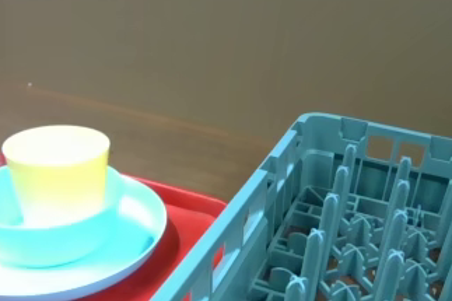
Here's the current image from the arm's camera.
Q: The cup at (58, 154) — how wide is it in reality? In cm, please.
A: 7.0 cm
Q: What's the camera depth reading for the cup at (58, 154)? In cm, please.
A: 36.5 cm
